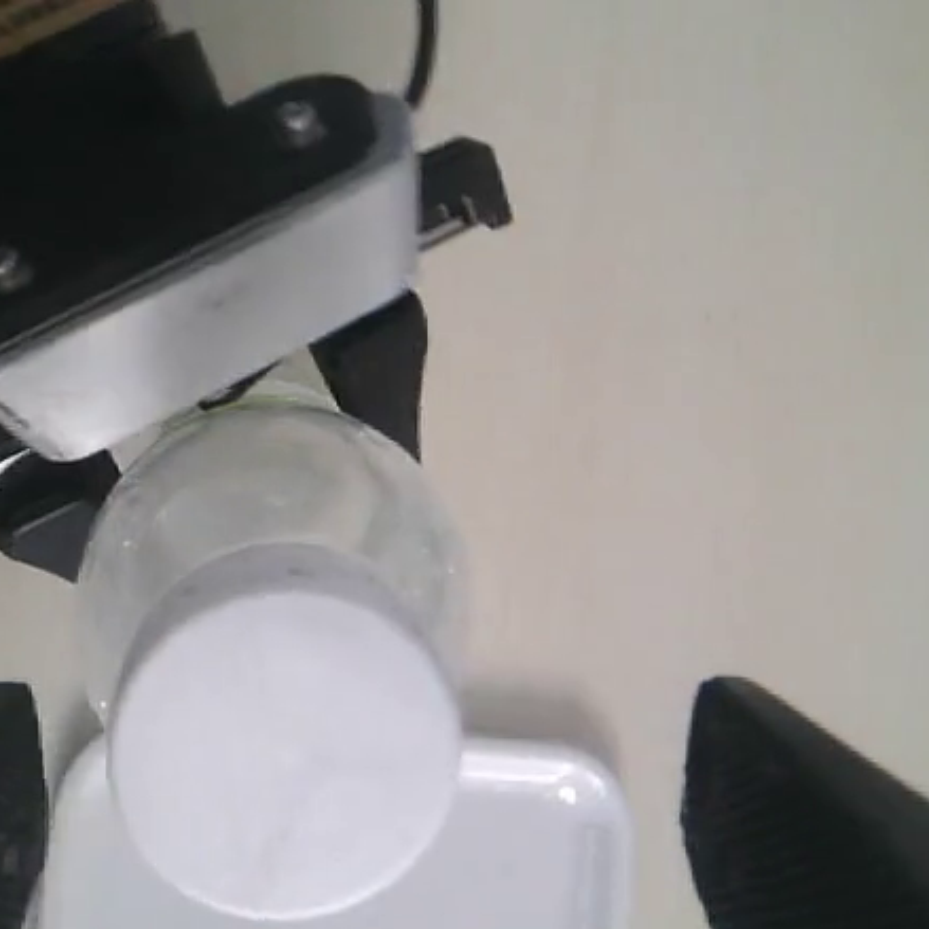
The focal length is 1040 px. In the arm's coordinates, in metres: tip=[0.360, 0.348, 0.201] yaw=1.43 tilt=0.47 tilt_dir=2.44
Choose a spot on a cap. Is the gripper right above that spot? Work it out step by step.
Cap: at (280, 731)
Where the gripper would land: (370, 757)
Offset right in the picture ≈ -0.013 m
Offset up in the picture ≈ 0.005 m
Picture right, in the arm's axes = (cos(yaw), sin(yaw)) = (cos(1.43), sin(1.43)) = (0.140, 0.990)
Picture up, in the arm's axes = (-sin(yaw), cos(yaw)) = (-0.990, 0.140)
Move = offset right × picture right + offset up × picture up = -0.013 × (0.140, 0.990) + 0.005 × (-0.990, 0.140) = (-0.007, -0.012) m
Goal = tip + move = (0.360, 0.348) + (-0.007, -0.012) = (0.353, 0.336) m
Length of the move = √((-0.007)² + (-0.012)²) = 0.014 m
Lined up (within 0.02 m)? 0.014 < 0.02, so yes
